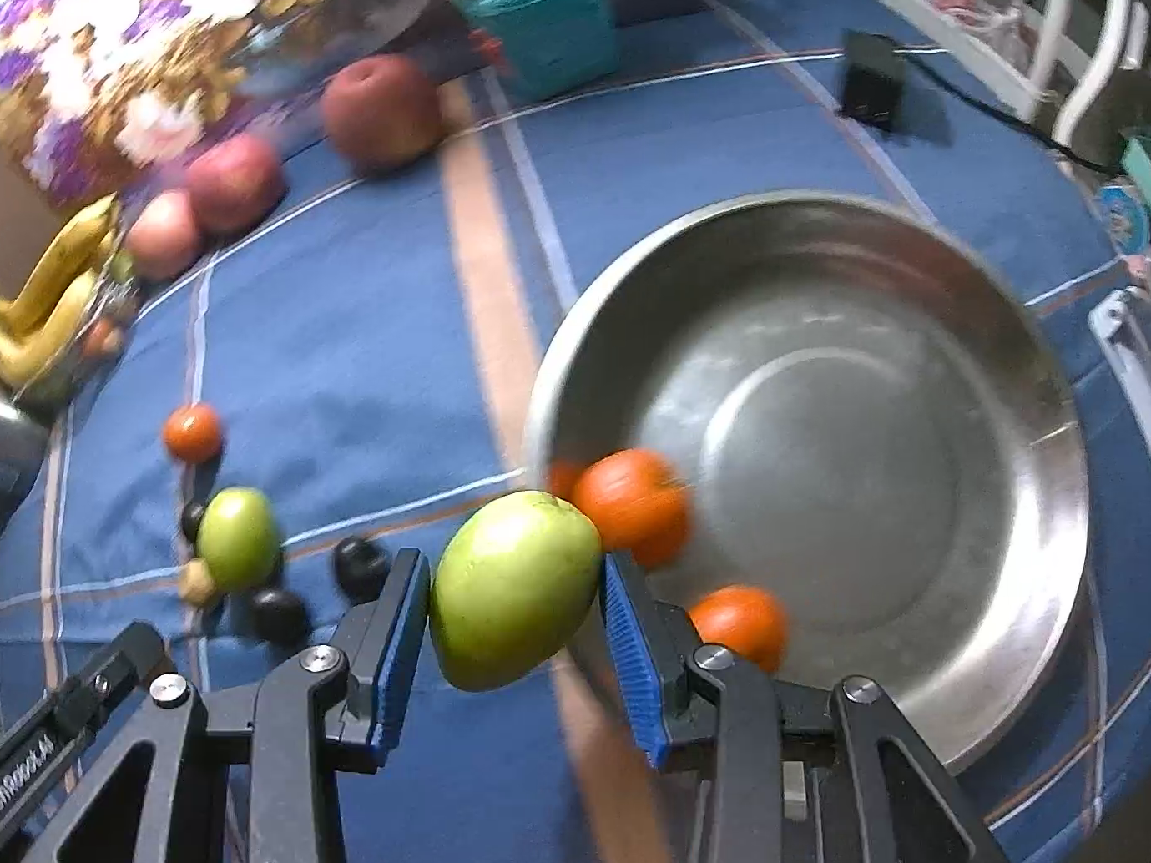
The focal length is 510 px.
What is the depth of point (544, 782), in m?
0.16
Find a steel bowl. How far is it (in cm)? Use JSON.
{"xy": [866, 416], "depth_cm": 17.0}
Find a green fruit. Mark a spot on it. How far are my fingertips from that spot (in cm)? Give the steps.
Where the fingertips would meet: at (513, 571), depth ≈ 12.9 cm
Green fruit: at (518, 574), depth ≈ 10.4 cm
Ahead = object depth - fingertip depth = 10.4 - 12.9 = -2.5 cm
Right of the fingertips ≈ 0.1 cm
Down from the fingertips ≈ -0.6 cm
Total distance = √(ahead² + right² + down²) = √((-2.5)² + 0.1² + (-0.6)²) = 2.6 cm
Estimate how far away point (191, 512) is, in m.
0.23
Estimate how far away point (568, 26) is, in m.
0.23
